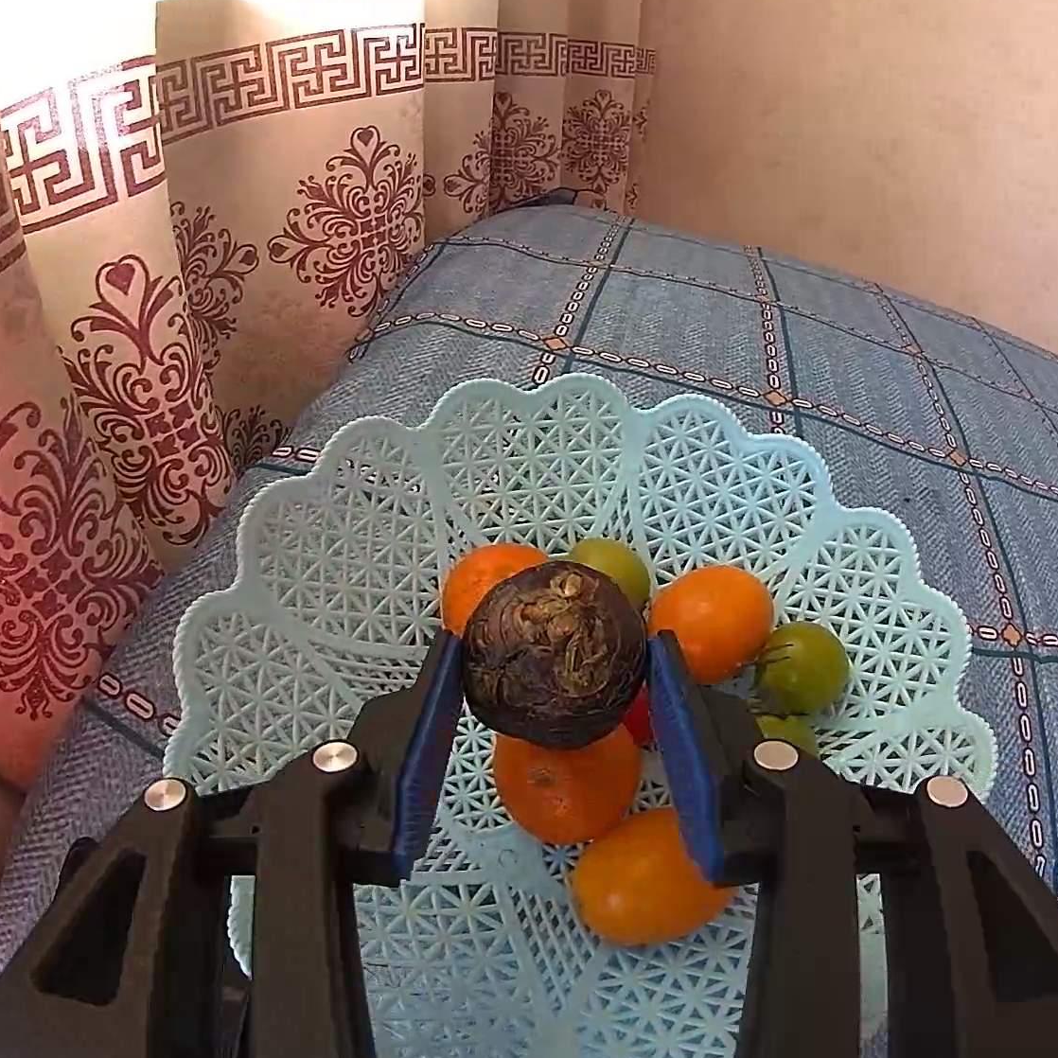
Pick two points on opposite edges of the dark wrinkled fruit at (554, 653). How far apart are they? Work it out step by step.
Actual size: about 3.8 cm
Opposite edges: (527, 740), (582, 565)
Size in the image = sqrt((582 - 527)^2 + (740 - 565)^2) = 183 px
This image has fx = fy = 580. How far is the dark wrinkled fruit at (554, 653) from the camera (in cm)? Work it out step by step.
Depth = focal length * actual size / size in the image = 580 * 3.8 / 183 = 12.0 cm
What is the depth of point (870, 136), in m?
0.82
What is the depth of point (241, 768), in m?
0.12
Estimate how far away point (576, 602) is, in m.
0.12
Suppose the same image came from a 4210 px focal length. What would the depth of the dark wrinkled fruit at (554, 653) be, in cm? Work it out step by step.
Depth = focal length * actual size / size in the image = 4210 * 3.8 / 183 = 87.4 cm
